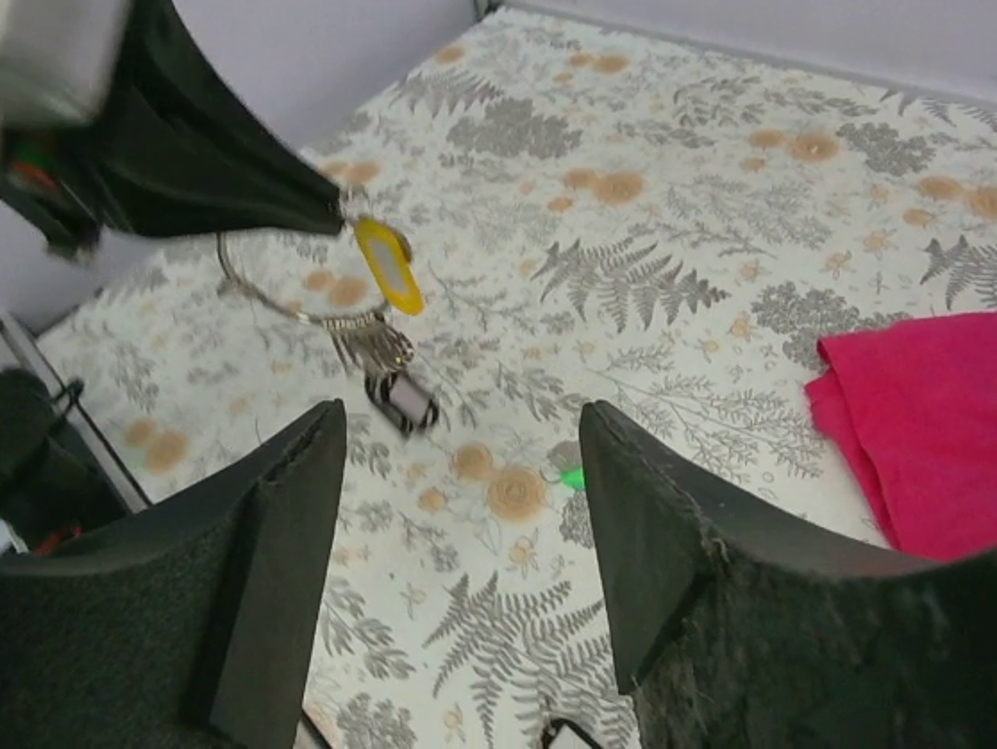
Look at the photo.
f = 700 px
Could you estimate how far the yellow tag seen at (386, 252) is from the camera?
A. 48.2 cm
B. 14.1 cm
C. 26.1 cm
C.
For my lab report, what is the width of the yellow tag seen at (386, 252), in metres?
0.017 m.
